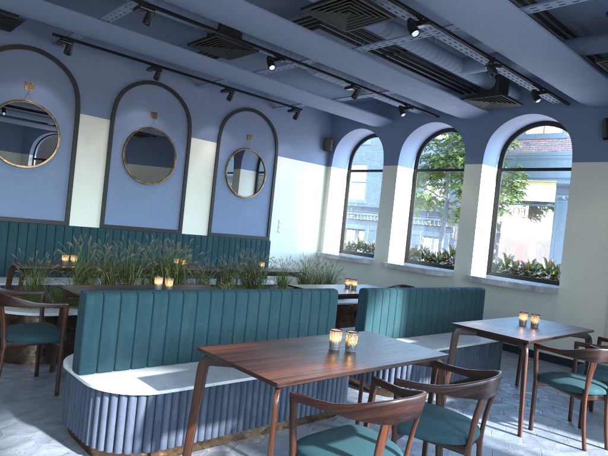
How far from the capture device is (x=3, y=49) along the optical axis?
21.2 ft

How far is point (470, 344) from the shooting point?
17.6 ft

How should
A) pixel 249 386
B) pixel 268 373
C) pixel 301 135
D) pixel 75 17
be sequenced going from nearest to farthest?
pixel 268 373, pixel 249 386, pixel 75 17, pixel 301 135

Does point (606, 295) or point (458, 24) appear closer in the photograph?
point (458, 24)

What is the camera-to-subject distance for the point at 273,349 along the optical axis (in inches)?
119

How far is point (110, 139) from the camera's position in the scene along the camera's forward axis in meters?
7.42

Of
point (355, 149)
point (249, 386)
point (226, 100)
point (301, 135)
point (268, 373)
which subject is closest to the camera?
point (268, 373)

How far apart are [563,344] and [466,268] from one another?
170cm

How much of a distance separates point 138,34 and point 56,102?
5.69 feet

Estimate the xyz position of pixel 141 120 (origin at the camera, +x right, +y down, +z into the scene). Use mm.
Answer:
(-2395, -1575, 7736)

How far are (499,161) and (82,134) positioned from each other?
620 centimetres

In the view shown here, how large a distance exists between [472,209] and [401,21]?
3269mm

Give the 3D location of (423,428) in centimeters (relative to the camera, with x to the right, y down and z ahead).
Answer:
(64, 108, 283)

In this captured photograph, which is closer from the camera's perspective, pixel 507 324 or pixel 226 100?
pixel 507 324

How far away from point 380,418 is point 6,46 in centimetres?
657

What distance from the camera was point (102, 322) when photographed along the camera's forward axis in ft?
10.6

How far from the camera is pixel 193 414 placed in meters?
2.90

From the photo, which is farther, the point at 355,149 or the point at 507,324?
the point at 355,149

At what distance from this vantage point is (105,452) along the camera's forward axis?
3.00m

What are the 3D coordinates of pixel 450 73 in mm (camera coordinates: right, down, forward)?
(2130, -2251, 7663)

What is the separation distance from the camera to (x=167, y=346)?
139 inches

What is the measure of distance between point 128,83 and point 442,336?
5.51m

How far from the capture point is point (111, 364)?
328 centimetres
